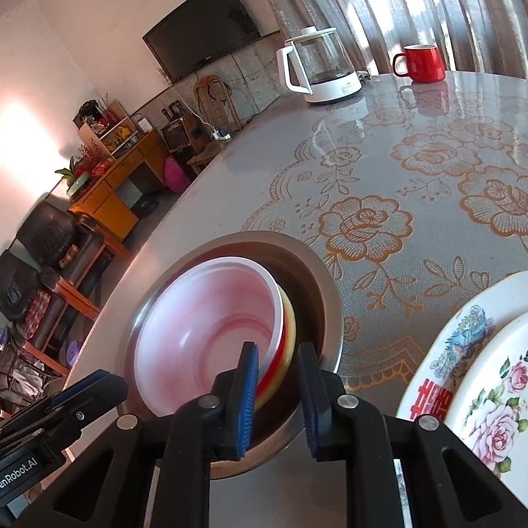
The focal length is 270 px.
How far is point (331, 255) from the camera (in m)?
0.229
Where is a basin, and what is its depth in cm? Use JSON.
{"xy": [327, 297], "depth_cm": 14.3}
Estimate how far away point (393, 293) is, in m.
0.183
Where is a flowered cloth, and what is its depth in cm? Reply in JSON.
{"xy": [458, 183], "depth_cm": 21.6}
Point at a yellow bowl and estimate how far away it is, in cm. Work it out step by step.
Location: (290, 323)
Edge pixels: (269, 400), (289, 299)
Span in pixels = √((289 − 269)² + (400 − 299)²) = 103 px
Physical span ≈ 5.4 cm
Distance from the camera = focal length × physical span ÷ span in pixels = 270 × 5.4 ÷ 103 = 14.2 cm
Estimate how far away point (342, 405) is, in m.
0.077
